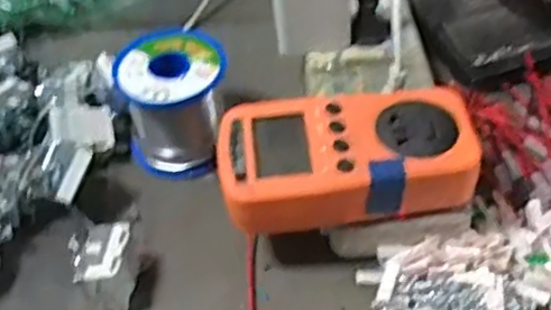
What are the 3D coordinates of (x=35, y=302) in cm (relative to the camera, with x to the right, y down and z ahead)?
(-13.1, 8.0, 40.2)

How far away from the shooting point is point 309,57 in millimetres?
474

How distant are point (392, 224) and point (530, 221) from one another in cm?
8.2

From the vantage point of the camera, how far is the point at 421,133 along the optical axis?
37.1cm

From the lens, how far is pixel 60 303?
0.399m

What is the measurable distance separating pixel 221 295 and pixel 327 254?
0.062 metres

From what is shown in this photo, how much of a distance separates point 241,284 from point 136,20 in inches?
10.63

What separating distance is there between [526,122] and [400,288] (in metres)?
0.145

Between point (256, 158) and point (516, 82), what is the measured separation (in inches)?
7.89

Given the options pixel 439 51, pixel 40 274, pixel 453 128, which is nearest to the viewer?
pixel 453 128

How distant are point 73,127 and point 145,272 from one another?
0.346 ft

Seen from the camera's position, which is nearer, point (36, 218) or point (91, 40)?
point (36, 218)

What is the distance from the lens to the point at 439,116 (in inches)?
14.87

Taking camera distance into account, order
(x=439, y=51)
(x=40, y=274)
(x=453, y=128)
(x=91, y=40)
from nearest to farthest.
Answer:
(x=453, y=128)
(x=40, y=274)
(x=439, y=51)
(x=91, y=40)

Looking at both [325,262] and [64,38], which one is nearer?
[325,262]

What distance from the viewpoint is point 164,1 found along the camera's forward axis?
580 millimetres

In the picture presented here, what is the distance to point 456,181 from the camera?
368 millimetres

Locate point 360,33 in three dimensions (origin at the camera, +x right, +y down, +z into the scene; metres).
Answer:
(0.055, -0.079, 0.479)

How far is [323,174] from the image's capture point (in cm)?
35.9

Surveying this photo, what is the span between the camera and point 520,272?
0.381m

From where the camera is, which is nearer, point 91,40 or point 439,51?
point 439,51

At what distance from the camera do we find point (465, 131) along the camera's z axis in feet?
1.213

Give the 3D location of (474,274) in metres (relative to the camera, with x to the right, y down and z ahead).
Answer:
(0.102, 0.061, 0.376)
